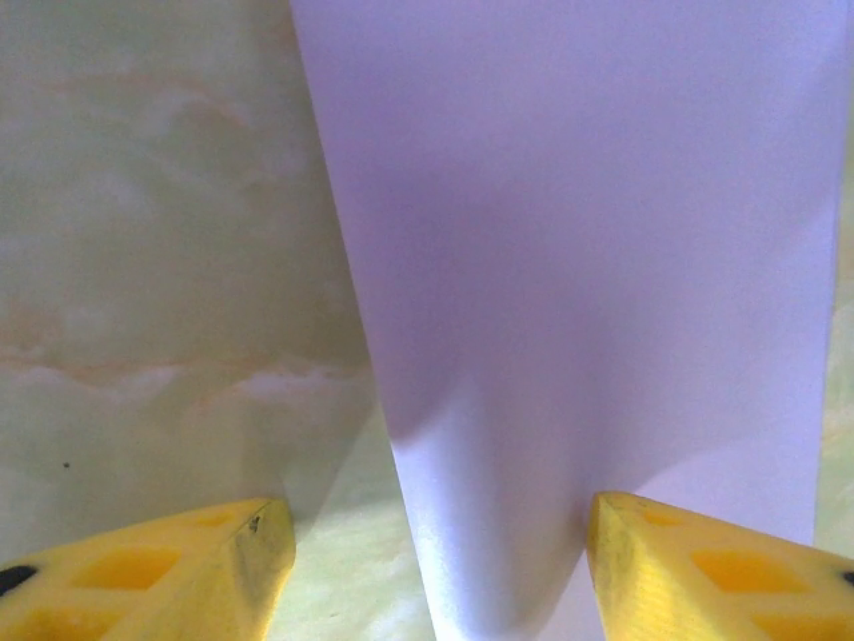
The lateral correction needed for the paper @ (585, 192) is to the right.
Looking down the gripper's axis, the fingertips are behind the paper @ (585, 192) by 1.6 cm.
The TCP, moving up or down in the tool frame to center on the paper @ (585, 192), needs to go 4.9 cm up.
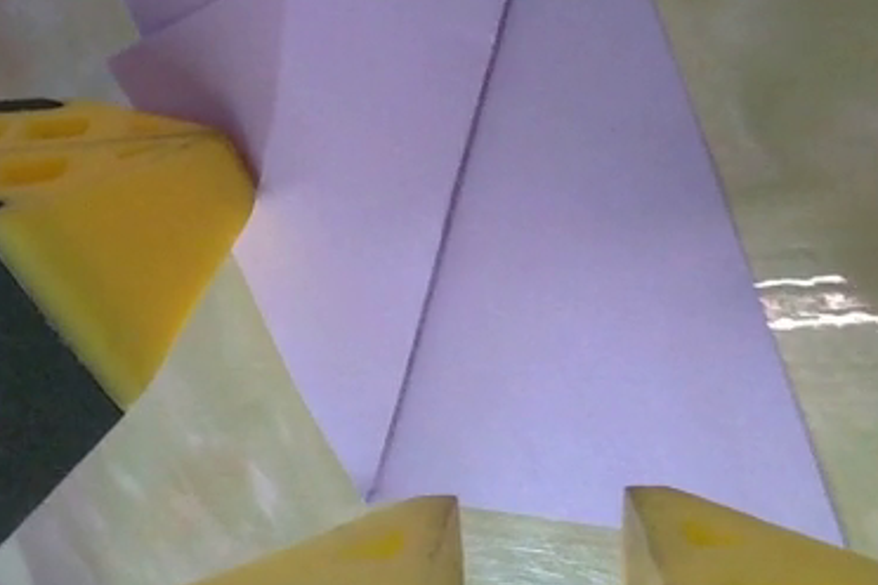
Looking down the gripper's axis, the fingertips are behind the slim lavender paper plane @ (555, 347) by 4.3 cm.
